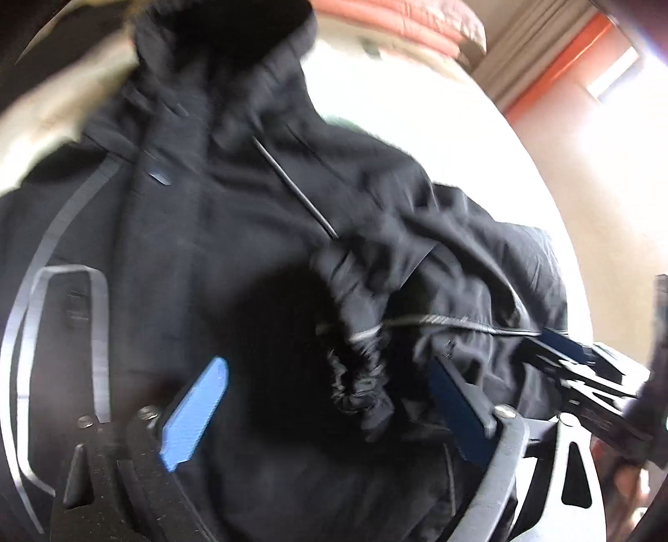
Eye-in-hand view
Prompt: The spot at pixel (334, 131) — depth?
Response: ~184 mm

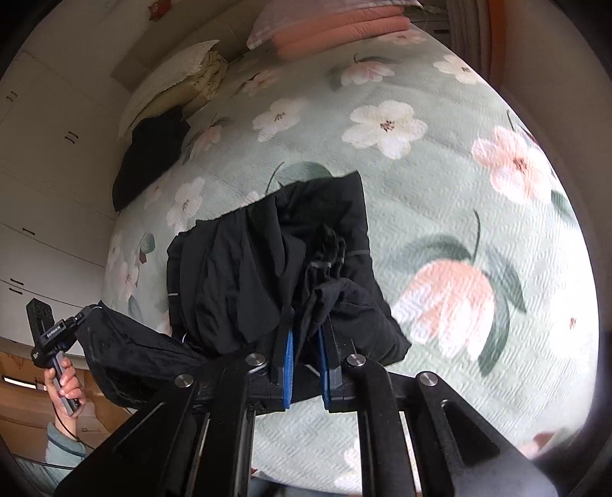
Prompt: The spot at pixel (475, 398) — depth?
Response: ~247 mm

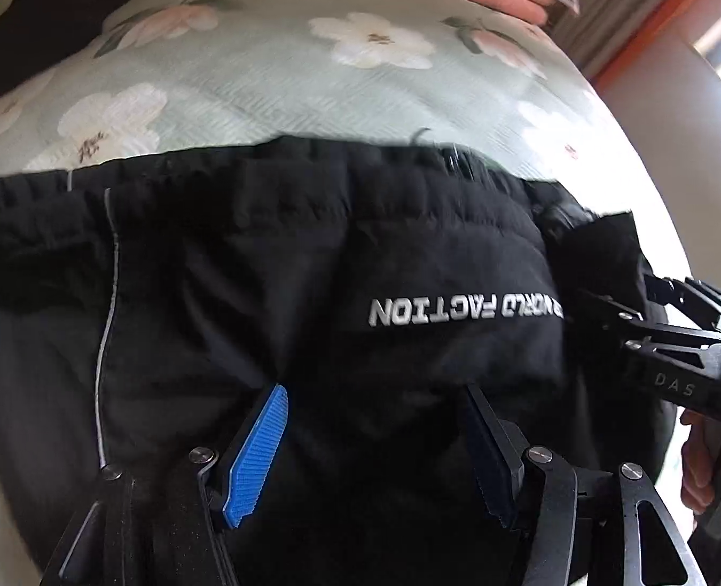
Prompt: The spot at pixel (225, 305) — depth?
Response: ~122 mm

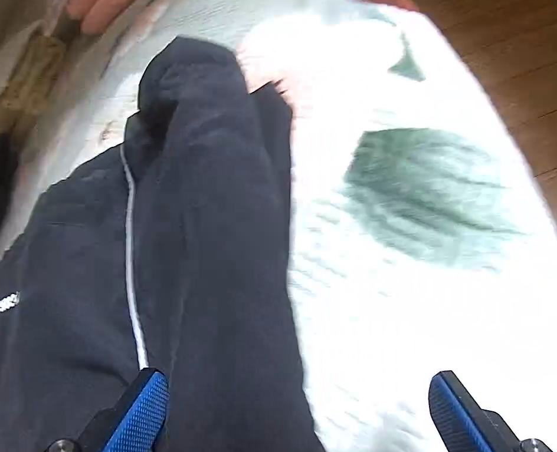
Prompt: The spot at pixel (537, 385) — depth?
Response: ~103 mm

